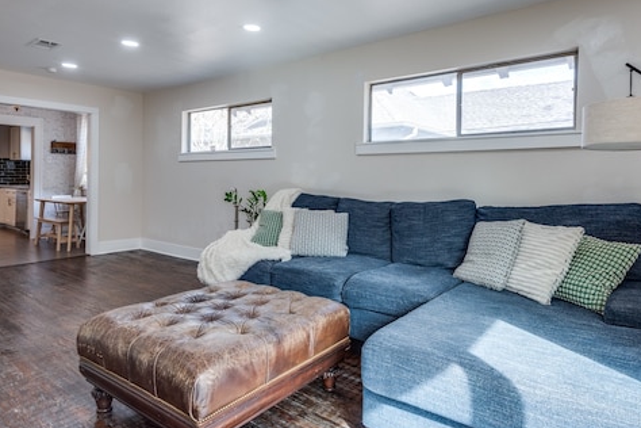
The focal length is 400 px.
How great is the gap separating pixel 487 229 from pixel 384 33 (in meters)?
1.98

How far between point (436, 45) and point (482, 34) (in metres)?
0.40

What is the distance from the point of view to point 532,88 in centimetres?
285

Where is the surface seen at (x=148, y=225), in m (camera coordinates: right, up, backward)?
(-2.62, -0.16, -6.38)

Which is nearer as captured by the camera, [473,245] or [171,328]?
[171,328]

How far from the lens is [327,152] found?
4.05 m

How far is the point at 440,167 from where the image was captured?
3267 millimetres

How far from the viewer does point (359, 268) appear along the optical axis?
9.26 feet

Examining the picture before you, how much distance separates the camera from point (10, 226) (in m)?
8.97

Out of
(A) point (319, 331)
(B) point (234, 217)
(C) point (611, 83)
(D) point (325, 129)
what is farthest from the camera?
(B) point (234, 217)

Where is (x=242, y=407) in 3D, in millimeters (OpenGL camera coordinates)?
(-290, -735, -1602)

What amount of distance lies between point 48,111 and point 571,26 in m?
8.38

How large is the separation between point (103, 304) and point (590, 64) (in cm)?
433

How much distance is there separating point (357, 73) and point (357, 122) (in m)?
0.48

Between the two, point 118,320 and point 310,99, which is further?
point 310,99

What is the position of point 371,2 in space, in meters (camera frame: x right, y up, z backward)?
(0.37, 1.55, -2.78)

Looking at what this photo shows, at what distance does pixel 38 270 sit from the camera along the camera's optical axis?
510cm

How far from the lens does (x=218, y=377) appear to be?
58.9 inches

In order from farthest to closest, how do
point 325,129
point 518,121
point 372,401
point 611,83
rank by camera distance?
point 325,129
point 518,121
point 611,83
point 372,401

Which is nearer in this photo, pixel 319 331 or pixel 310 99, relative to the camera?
pixel 319 331

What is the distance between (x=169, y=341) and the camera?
165cm

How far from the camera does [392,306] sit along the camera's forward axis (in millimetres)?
2344

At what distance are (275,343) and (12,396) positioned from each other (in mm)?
1500
